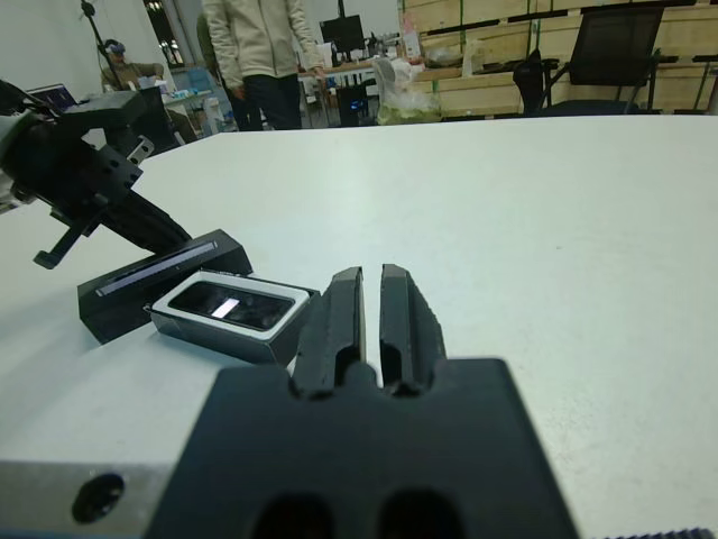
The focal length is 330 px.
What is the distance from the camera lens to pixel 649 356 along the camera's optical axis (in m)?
0.155

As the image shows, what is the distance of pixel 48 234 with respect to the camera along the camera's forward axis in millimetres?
436

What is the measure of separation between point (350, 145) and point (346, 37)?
378.9cm

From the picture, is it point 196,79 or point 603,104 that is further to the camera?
point 196,79

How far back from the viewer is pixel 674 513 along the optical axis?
103 mm

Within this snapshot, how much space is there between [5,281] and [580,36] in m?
2.748

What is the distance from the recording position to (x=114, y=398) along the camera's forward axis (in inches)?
7.07

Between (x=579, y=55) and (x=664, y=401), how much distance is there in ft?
8.594

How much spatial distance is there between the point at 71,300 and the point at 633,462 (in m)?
0.388

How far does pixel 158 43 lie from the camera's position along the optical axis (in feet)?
10.969

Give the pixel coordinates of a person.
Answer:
(263, 52)

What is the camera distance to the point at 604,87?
6.808 feet

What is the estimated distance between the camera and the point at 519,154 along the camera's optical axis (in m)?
0.426

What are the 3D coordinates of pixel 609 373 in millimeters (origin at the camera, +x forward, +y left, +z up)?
(151, -109, -39)

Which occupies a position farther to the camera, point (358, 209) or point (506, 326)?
point (358, 209)

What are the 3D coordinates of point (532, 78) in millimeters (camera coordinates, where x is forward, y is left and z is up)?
(2019, -988, 1283)

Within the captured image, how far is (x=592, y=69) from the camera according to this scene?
6.403 ft

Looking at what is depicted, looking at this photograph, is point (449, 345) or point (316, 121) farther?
point (316, 121)
